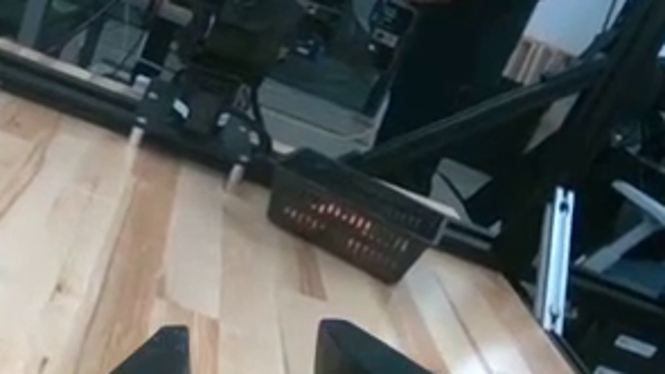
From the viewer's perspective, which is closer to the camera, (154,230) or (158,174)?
(154,230)

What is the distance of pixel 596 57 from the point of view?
755 mm

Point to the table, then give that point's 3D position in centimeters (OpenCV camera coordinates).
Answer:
(213, 285), at (-8.5, 6.9, 50.8)

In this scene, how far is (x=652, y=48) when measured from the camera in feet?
2.458

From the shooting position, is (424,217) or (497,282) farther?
(497,282)

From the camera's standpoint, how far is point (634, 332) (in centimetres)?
85.8

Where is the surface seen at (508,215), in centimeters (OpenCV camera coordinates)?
(18.0, 3.1, 81.9)

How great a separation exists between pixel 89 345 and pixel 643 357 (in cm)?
68.4

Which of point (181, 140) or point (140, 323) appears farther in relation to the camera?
point (181, 140)

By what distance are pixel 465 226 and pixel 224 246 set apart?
1.182ft

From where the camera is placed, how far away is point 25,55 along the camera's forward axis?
31.69 inches

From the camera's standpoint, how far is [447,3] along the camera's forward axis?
202.8cm

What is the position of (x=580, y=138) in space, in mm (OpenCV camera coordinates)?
(237, -46, 776)

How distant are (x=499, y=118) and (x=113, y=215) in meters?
0.400

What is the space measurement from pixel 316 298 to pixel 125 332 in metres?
0.190

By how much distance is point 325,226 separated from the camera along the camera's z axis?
64.8 centimetres

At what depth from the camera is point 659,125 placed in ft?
2.860

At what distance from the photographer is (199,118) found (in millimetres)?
725
